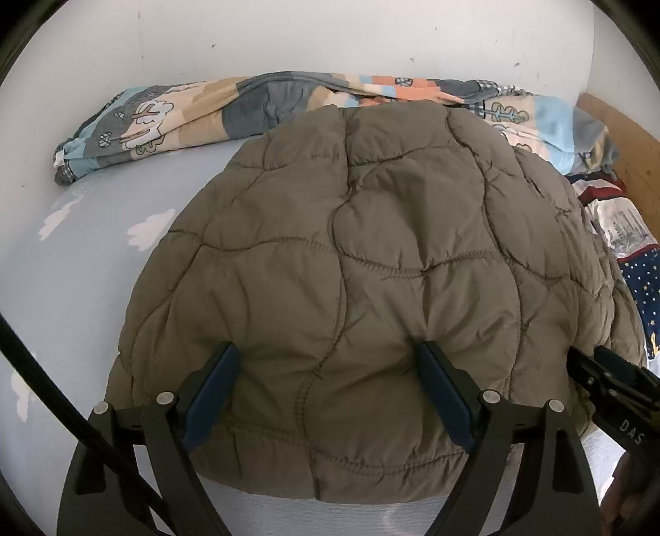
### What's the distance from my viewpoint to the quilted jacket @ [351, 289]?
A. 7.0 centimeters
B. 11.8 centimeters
B

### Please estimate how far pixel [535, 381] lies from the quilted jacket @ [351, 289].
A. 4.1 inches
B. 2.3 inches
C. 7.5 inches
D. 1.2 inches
A

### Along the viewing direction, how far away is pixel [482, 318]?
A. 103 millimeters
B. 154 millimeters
A

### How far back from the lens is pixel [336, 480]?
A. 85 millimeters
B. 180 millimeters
A

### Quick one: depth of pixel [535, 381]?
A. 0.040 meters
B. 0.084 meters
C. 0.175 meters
B

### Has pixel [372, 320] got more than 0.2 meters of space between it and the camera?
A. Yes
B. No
B

